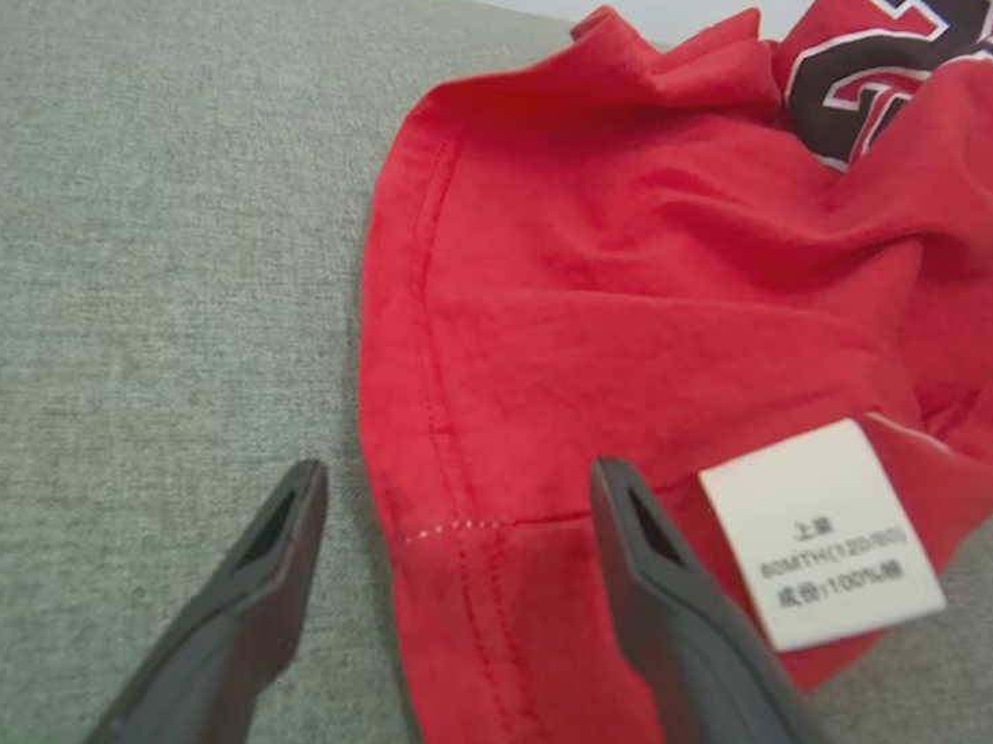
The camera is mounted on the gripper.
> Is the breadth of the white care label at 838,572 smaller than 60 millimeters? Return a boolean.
true
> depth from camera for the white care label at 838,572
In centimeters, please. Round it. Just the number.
9
